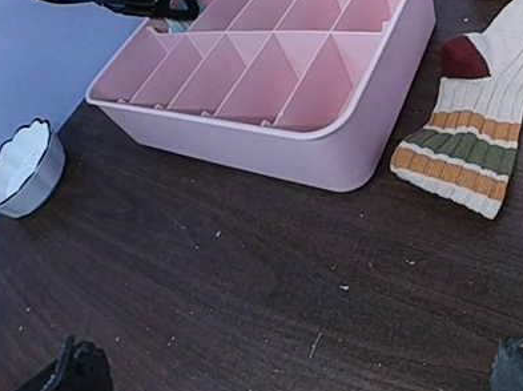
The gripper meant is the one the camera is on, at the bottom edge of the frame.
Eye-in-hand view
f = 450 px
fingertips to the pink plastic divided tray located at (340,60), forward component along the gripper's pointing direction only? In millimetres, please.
About 297mm along the axis.
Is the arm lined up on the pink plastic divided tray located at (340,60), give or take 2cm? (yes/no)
no
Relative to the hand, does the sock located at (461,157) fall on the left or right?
For the sock located at (461,157), it's right.
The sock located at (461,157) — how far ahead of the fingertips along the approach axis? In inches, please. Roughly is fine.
Approx. 8in.
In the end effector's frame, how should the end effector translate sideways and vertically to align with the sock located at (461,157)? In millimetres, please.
Move 114mm to the right and 48mm down.
